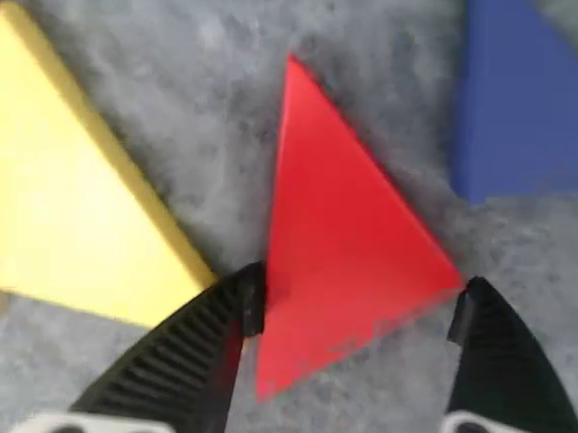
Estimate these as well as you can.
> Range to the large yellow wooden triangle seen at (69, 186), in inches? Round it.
Approx. 4 inches
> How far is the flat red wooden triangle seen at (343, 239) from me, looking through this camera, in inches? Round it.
Approx. 4 inches
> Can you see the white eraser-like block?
No
